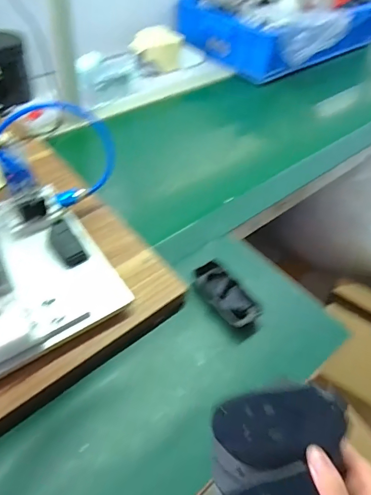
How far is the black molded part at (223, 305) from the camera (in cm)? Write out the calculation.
Opposite edges: (197, 267), (255, 332)
Physical span ≈ 12.6 cm
Span in the image = √((255 - 197)² + (332 - 267)²) = 87 px
Focal length ≈ 380 px
Depth = focal length · physical span / span in the image = 380 · 12.6 / 87 = 55.0 cm
